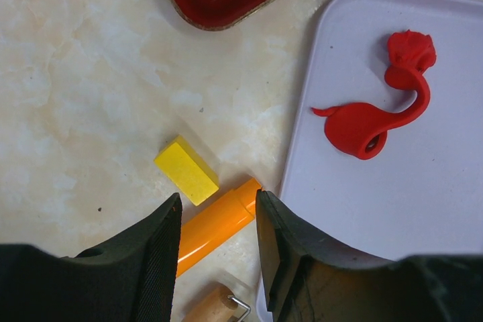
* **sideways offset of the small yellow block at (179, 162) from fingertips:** left: 3 centimeters
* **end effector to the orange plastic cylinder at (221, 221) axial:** 3 centimeters
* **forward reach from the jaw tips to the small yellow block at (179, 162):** 6 centimeters
